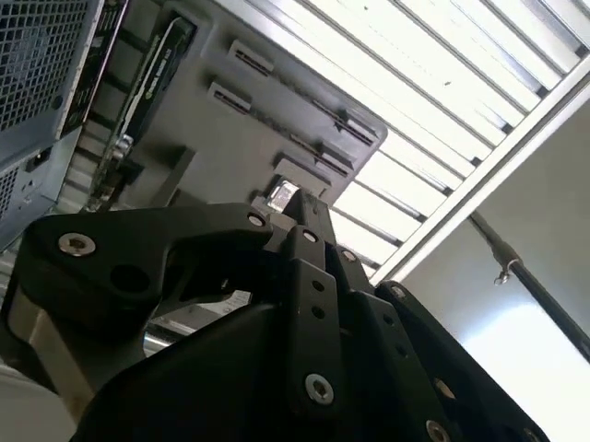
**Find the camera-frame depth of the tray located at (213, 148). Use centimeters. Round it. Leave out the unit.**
34

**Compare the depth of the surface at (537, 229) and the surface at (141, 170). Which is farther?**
surface at (537, 229)

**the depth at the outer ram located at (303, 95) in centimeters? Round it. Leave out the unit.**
31

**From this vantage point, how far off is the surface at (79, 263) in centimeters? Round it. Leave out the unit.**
7

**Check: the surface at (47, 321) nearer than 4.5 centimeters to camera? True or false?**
False.

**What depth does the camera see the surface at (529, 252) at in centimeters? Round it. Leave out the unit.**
78

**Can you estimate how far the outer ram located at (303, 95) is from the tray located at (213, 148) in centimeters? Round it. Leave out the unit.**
10

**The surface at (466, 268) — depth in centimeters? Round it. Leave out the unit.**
95

